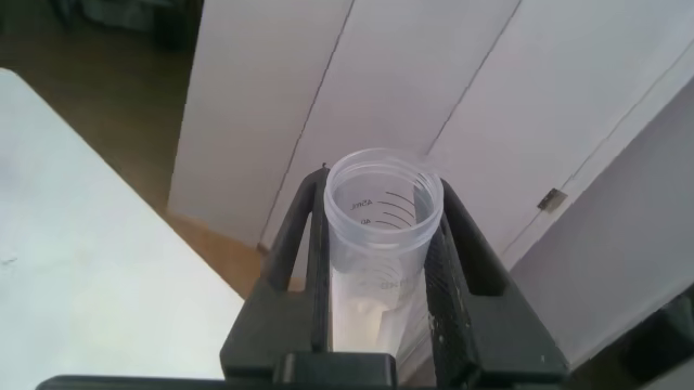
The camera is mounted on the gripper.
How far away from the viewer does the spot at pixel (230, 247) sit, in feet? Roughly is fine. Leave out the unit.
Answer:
5
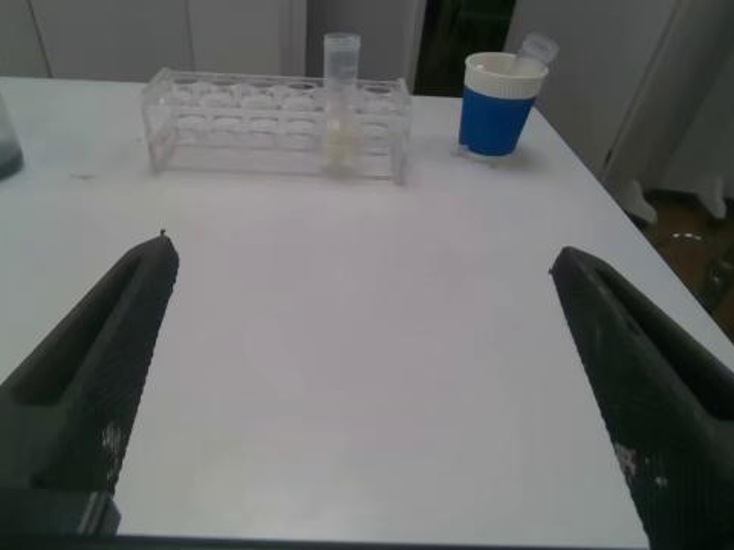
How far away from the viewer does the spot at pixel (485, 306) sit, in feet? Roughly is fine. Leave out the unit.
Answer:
1
